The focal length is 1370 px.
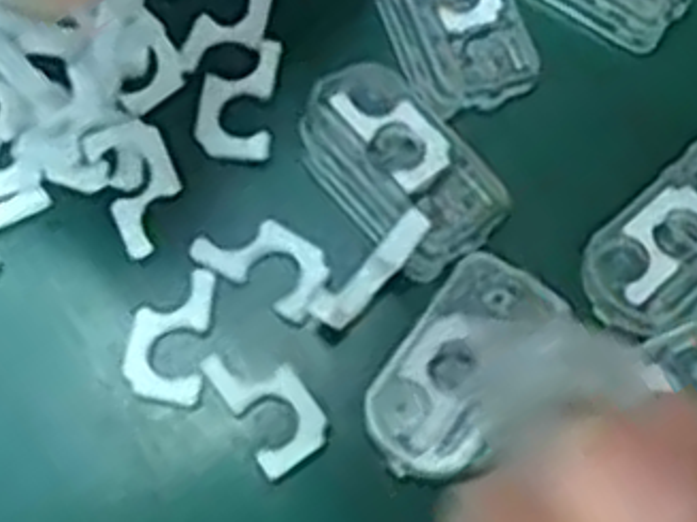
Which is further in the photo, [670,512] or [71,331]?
[71,331]

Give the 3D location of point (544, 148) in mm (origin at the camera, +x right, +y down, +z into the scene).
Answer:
(34, -19, 233)

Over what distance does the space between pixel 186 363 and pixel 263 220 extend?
1.04 inches

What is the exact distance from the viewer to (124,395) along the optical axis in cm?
21.8

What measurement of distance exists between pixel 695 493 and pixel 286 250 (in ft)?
0.368

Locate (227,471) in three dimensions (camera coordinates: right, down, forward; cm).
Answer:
(-1.9, 3.3, 21.6)

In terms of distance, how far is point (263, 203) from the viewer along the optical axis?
226mm

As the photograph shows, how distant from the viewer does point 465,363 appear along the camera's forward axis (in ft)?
0.715

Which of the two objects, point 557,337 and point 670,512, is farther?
point 557,337

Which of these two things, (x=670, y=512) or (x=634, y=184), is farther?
(x=634, y=184)

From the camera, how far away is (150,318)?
0.221m

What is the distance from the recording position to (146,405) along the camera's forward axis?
0.218 metres

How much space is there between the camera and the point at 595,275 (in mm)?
221

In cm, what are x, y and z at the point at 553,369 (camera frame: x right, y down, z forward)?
(3.2, 1.7, 21.7)

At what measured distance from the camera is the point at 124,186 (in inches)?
8.87

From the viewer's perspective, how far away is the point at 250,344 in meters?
0.220

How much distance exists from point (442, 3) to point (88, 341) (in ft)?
0.268

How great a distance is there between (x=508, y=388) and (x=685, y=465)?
9.2 centimetres

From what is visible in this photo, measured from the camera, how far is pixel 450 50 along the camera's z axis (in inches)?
9.05
